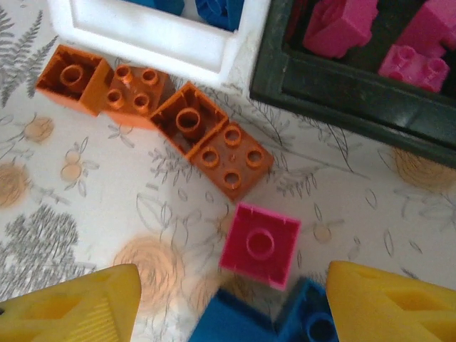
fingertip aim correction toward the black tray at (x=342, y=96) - 52 mm right, then 48 mm up
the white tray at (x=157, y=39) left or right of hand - left
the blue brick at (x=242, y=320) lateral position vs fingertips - 4 mm right
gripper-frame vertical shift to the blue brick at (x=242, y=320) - 32 mm down
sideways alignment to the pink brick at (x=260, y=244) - 13 mm right
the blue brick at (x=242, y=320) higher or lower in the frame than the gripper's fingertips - lower
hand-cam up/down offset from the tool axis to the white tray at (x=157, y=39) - 73 mm up
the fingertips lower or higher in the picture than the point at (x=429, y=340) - higher
